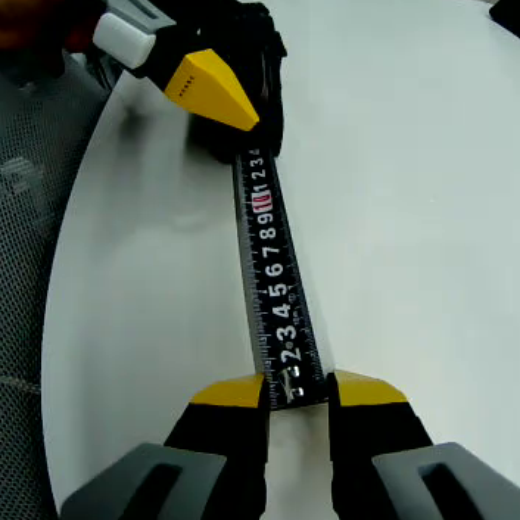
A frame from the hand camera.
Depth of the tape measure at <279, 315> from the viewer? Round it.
13 centimetres
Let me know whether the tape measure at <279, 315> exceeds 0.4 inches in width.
yes
